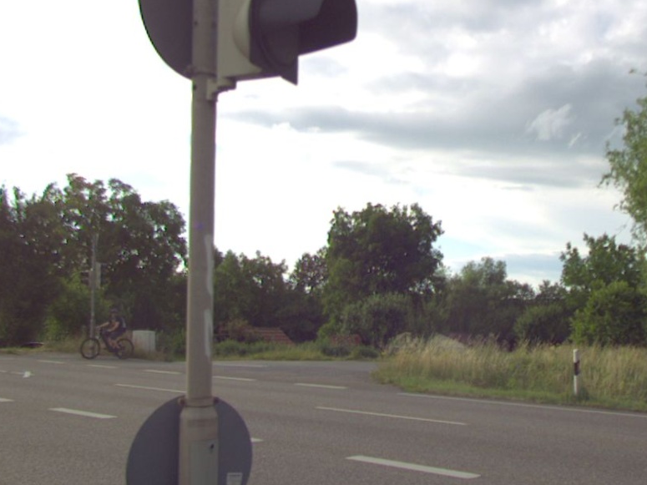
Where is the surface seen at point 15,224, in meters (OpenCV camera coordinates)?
(-13.71, -0.76, 38.03)

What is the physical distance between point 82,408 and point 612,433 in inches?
310

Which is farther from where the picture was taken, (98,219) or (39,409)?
(98,219)

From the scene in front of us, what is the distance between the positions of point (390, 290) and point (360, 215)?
8293mm

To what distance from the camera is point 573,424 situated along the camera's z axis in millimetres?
12061

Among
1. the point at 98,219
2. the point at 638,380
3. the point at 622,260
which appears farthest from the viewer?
the point at 622,260

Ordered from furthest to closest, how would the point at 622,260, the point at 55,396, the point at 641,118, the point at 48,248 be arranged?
1. the point at 622,260
2. the point at 48,248
3. the point at 641,118
4. the point at 55,396

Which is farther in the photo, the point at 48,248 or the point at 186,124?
the point at 48,248

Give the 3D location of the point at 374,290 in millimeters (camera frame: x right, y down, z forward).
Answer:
(4225, 3804, 67475)

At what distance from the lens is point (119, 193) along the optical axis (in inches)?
2375

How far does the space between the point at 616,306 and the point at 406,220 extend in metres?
27.6

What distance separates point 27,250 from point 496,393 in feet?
83.5

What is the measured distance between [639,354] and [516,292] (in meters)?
49.8

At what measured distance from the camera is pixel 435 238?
6927cm

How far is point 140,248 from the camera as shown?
57.8 meters

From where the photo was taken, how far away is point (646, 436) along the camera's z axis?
35.6ft

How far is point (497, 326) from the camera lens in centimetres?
6576

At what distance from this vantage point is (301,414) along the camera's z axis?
1272cm

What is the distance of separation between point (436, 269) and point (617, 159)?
4841cm

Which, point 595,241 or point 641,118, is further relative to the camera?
point 595,241

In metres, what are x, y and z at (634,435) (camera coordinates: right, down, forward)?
(4.20, 2.52, 10.89)

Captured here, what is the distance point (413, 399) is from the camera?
53.1 ft

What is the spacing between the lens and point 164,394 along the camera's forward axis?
53.2 feet
